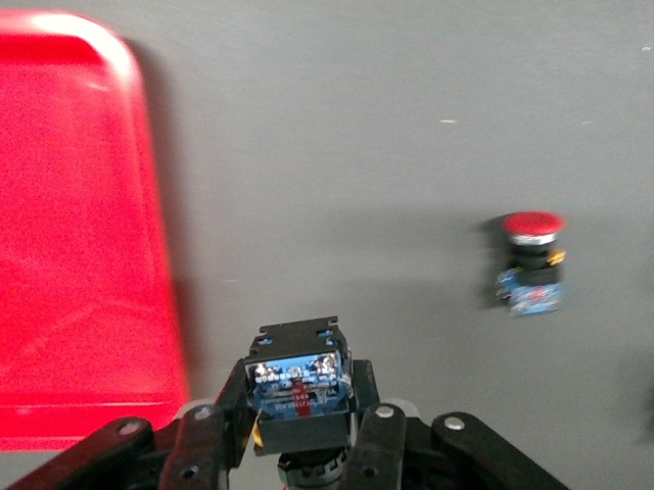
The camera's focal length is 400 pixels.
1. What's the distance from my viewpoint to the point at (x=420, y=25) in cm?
26cm
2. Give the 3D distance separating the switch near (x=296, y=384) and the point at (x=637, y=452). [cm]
40cm
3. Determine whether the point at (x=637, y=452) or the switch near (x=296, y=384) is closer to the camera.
the switch near (x=296, y=384)
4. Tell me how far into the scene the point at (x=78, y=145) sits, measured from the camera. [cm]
28cm
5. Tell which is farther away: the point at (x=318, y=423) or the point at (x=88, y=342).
the point at (x=88, y=342)
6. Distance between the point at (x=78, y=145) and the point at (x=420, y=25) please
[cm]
25cm
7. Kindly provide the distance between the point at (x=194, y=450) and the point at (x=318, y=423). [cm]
5cm
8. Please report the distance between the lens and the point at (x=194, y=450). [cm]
9cm
